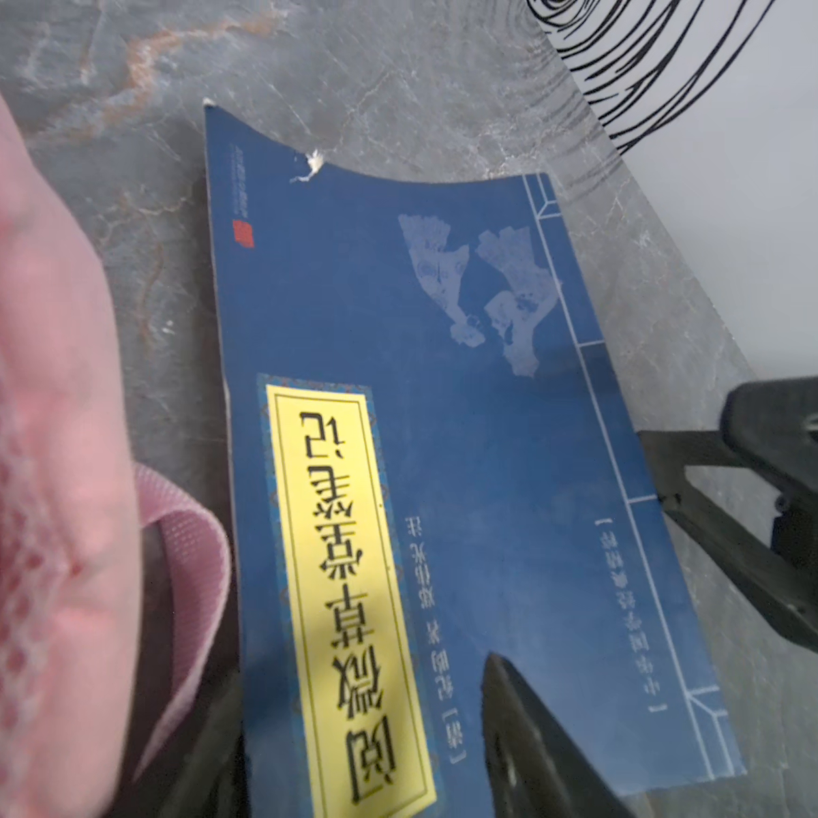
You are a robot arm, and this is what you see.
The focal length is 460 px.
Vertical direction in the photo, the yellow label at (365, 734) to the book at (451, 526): up.
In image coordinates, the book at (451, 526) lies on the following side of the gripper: right.
